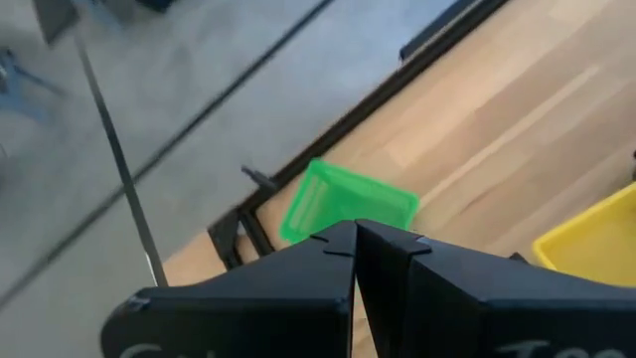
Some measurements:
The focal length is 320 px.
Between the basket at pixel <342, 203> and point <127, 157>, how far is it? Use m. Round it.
1.87 m
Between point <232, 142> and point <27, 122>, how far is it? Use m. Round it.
2.01 m
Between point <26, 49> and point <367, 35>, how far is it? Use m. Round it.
3.18 m
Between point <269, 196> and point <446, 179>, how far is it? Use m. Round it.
0.25 m
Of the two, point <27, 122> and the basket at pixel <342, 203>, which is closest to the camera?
The basket at pixel <342, 203>
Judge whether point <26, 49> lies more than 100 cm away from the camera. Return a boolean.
True
